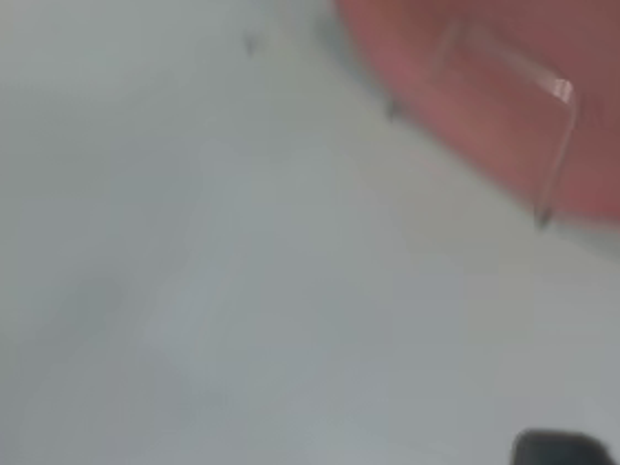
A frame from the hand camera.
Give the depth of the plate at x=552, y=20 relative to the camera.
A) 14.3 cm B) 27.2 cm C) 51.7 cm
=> C) 51.7 cm
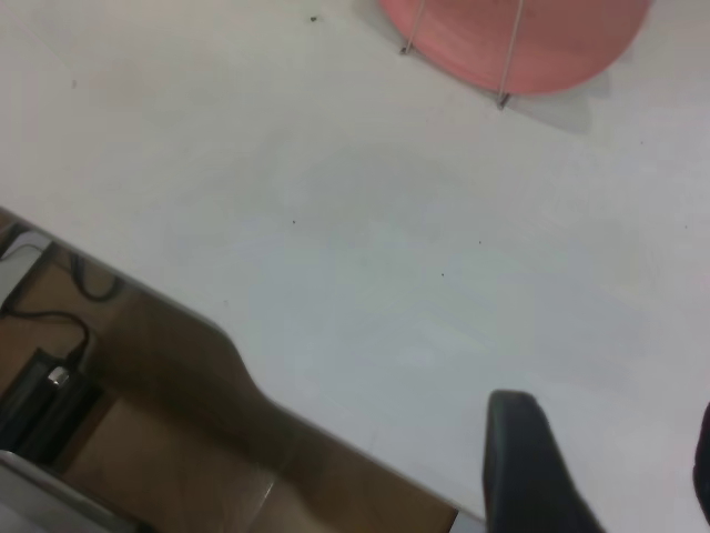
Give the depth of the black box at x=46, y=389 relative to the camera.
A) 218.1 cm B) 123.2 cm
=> B) 123.2 cm
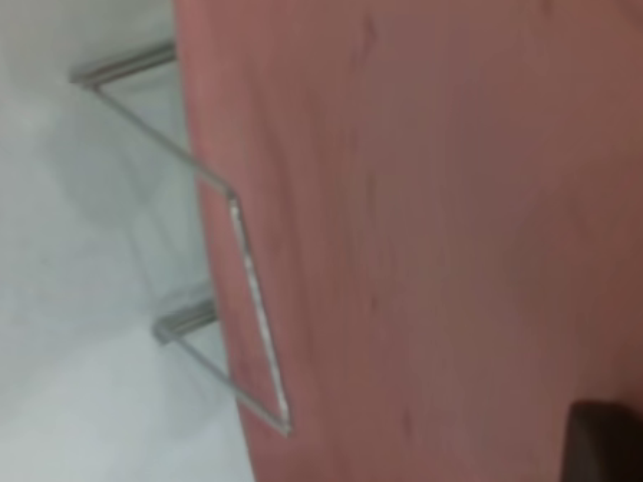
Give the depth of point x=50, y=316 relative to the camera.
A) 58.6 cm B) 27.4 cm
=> B) 27.4 cm
